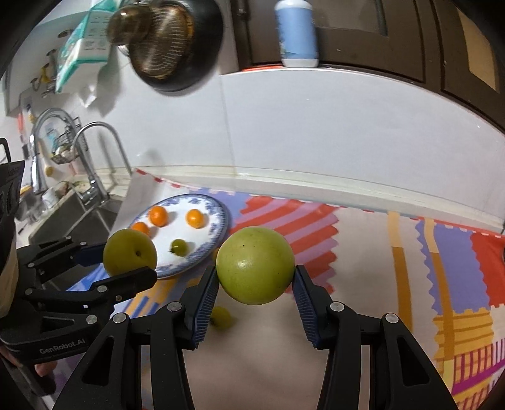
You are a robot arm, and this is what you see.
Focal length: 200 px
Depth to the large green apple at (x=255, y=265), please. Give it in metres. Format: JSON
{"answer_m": 0.097}

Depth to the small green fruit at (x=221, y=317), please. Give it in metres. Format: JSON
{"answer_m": 0.189}

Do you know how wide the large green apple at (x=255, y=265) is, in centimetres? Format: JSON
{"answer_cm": 4.6}

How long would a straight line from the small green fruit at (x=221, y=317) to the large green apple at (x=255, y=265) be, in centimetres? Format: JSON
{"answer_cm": 13.0}

